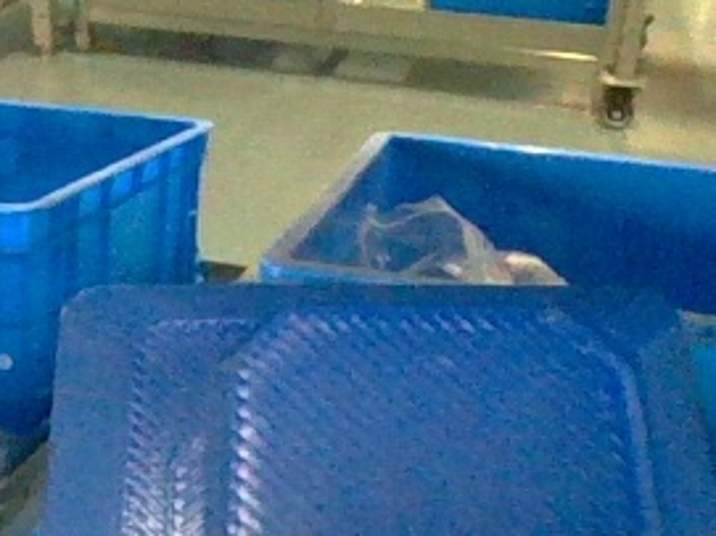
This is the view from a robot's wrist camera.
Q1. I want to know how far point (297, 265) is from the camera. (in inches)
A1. 22.9

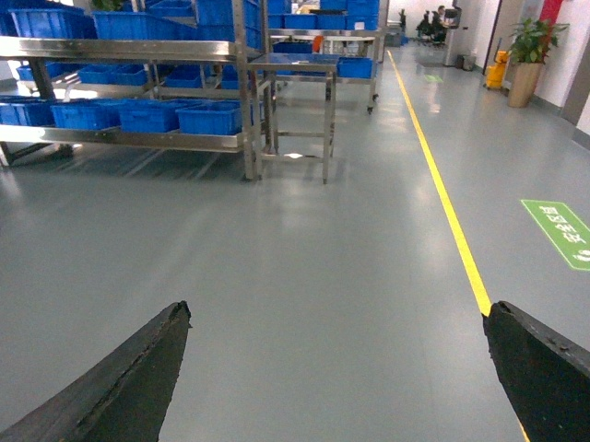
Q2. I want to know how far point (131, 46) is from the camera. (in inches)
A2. 83.6

